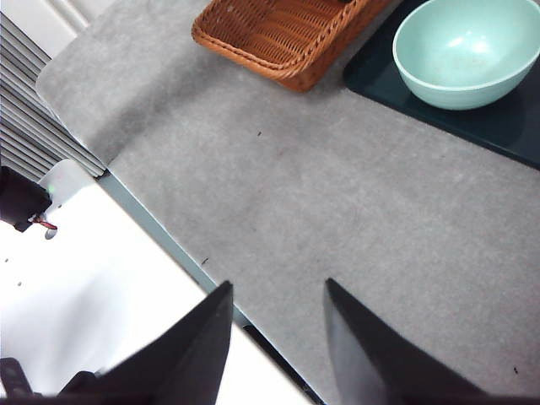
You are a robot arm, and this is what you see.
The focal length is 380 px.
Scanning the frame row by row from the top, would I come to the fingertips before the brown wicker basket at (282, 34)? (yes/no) No.
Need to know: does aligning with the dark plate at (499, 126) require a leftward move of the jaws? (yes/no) No.
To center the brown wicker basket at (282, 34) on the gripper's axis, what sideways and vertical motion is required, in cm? Right 0.7 cm, up 9.5 cm.
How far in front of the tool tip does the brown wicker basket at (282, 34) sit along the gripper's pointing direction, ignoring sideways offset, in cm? 43.2 cm.
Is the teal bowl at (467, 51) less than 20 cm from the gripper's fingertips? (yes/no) No.
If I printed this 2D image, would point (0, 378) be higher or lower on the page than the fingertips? Lower.
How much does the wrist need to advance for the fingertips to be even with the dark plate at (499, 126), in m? 0.234 m.
